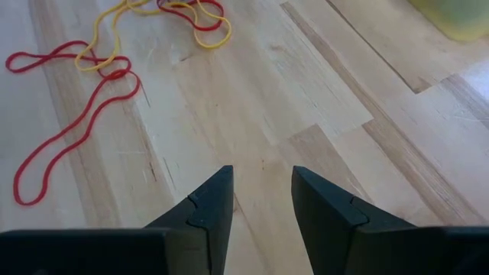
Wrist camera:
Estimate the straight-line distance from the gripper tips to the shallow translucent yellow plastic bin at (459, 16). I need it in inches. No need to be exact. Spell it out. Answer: Eleven inches.
